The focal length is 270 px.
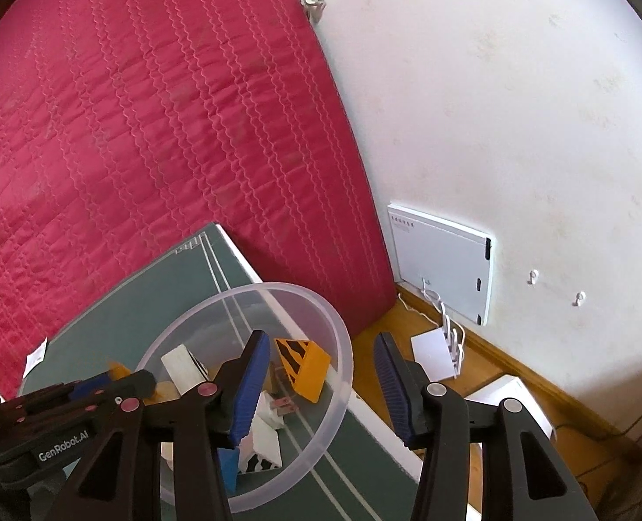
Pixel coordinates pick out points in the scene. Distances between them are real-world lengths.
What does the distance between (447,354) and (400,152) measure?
69.5cm

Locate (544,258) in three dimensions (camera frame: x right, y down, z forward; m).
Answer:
(0.502, -0.007, 0.456)

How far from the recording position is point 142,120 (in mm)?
503

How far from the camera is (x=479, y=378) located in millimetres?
736

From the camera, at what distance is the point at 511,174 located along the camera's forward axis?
0.45 meters

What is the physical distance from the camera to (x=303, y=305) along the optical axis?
0.25 metres

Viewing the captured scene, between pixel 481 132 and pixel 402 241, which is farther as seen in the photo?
pixel 402 241

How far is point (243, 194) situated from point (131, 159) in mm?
329

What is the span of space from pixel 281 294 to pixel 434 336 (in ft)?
2.79

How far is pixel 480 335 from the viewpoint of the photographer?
783mm

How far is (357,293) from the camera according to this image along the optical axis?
1.02 meters

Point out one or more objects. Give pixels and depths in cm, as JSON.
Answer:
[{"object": "striped orange block", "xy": [306, 364], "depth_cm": 18.0}, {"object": "white panel", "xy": [442, 259], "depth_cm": 77.8}]

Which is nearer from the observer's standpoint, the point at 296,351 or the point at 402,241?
the point at 296,351

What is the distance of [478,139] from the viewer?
474mm

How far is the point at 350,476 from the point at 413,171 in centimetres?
74.0

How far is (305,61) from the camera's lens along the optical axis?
2.127ft

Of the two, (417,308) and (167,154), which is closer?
(167,154)

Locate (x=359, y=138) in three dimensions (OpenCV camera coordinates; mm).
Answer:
(127, -401, 821)
